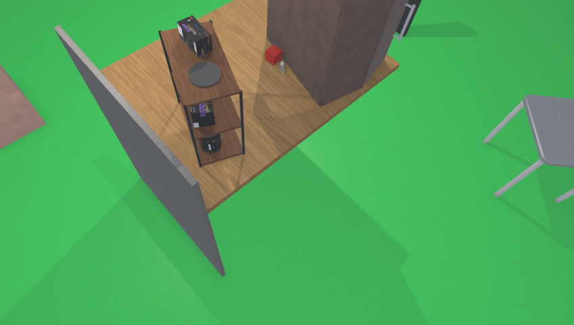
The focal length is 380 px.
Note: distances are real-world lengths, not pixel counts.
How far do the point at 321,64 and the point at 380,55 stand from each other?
0.957ft

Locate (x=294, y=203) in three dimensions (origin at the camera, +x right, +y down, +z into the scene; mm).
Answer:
(41, 235, 2196)

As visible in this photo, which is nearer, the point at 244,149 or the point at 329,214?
the point at 244,149

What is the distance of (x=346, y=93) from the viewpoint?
1.49 meters

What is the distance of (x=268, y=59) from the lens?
1.55 metres

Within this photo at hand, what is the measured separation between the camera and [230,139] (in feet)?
4.45

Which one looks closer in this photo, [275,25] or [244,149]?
[244,149]

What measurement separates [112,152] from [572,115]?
102.10 inches

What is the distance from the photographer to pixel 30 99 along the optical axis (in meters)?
2.40

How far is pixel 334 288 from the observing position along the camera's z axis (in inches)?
78.05

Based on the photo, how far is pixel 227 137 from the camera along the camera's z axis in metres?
1.36

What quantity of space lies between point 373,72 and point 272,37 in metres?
0.44

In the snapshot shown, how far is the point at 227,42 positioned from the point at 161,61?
0.915 feet

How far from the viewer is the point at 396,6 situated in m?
1.23

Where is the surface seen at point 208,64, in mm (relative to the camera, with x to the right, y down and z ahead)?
(-223, -276, 1081)

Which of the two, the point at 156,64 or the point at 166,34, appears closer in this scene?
the point at 166,34

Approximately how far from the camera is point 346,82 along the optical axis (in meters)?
1.42
